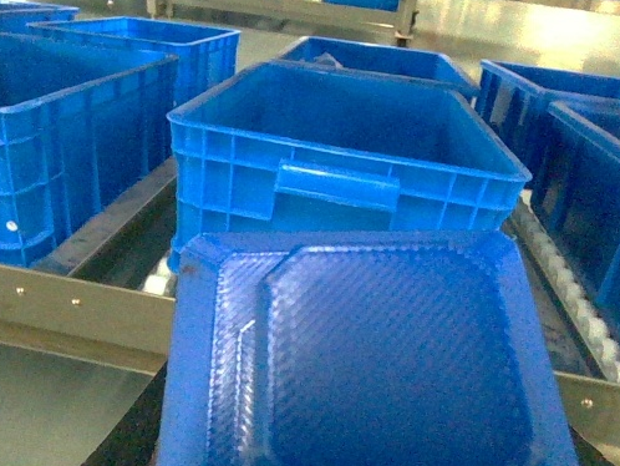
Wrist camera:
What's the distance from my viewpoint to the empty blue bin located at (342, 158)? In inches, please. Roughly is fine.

16 inches

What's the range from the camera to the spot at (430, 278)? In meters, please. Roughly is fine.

0.07 meters

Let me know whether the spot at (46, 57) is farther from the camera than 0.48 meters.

Yes

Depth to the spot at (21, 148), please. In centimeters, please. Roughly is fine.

44 centimeters

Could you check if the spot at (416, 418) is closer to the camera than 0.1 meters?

Yes

